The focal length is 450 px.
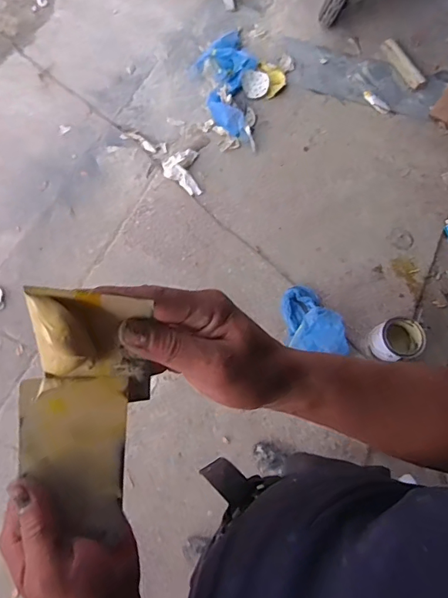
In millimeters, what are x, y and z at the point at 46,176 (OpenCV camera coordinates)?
(-742, -511, 1876)

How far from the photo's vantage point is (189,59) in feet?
7.04

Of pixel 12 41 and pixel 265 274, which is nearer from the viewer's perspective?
pixel 265 274

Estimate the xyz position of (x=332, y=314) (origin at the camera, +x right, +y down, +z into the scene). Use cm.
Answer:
(38.0, 5.6, 156.3)

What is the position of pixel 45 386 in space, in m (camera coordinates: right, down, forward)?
(-0.126, 0.062, 0.318)

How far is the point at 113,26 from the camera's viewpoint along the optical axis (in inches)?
95.04

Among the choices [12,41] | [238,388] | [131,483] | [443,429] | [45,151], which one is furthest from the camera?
[12,41]

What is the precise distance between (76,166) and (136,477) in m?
1.26

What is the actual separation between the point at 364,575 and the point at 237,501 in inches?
8.43

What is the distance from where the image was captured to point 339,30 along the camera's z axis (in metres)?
2.24

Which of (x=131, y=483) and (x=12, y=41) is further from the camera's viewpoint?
(x=12, y=41)

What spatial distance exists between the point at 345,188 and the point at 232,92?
0.67 meters

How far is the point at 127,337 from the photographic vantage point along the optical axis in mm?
288

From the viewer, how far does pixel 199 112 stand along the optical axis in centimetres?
201.4

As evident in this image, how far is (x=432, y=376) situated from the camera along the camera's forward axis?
39.5cm

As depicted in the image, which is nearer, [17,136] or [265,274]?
[265,274]

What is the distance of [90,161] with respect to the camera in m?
1.90

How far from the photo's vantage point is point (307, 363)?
1.128 feet

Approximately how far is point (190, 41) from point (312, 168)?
3.049ft

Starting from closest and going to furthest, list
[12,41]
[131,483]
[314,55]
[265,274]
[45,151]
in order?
[131,483], [265,274], [45,151], [314,55], [12,41]

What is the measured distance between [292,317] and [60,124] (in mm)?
1352

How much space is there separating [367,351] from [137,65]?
5.531 feet

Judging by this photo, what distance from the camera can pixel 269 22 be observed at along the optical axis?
7.389 feet
